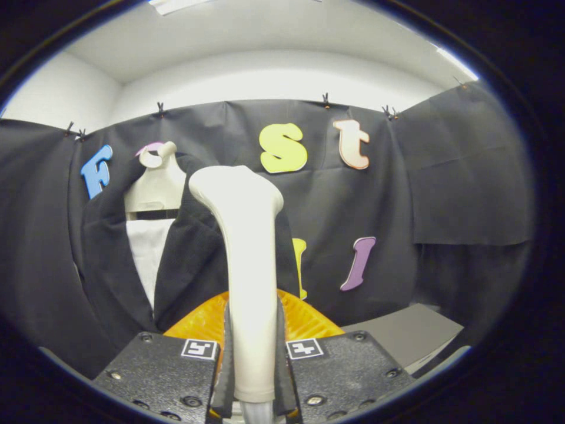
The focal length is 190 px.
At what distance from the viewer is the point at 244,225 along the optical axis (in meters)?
0.119

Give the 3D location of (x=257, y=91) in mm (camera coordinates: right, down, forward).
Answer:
(-96, -681, 767)

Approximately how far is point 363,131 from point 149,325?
1.087m

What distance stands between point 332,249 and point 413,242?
0.442 meters

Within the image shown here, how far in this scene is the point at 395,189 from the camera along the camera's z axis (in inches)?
31.81

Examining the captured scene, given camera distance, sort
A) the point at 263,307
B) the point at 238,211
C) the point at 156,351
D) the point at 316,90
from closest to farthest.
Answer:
the point at 156,351 → the point at 263,307 → the point at 238,211 → the point at 316,90

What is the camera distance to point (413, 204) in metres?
0.757

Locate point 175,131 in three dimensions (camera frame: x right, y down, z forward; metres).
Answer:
(-0.454, -0.417, 0.686)

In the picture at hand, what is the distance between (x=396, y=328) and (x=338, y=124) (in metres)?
0.948

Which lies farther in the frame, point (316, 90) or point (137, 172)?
point (316, 90)

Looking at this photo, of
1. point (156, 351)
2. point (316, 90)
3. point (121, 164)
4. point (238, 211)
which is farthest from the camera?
point (316, 90)

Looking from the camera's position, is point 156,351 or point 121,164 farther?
point 121,164

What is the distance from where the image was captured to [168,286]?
0.702 feet

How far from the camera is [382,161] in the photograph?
0.814m

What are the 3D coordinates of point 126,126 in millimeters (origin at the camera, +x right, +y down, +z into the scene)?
(-745, -506, 624)

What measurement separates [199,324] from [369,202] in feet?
2.738

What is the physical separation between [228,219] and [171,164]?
244 millimetres

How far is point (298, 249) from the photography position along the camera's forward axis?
702mm

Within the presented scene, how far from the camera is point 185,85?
2.449 ft

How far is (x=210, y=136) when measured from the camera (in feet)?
2.333

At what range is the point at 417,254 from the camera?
2.531 feet

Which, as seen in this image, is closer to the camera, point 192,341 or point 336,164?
point 192,341

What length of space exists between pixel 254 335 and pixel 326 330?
4.0 centimetres
